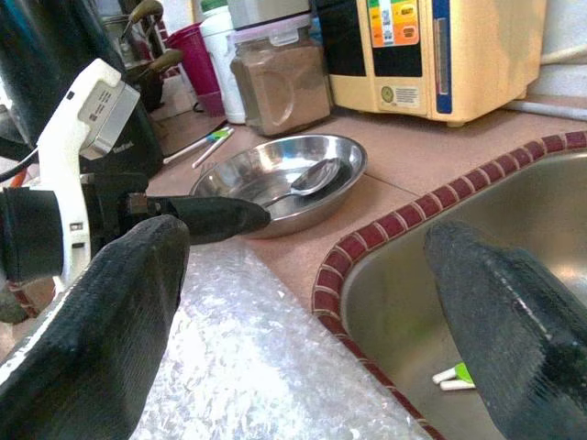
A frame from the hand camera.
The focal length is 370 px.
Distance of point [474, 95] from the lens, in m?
About 0.346 metres.

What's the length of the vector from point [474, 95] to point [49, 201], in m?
About 0.353 metres.

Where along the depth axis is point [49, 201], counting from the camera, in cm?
About 16.8 centimetres.

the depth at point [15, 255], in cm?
About 15.9 centimetres.

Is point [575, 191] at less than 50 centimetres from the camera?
Yes.

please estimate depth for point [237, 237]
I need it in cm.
About 24.6 centimetres.

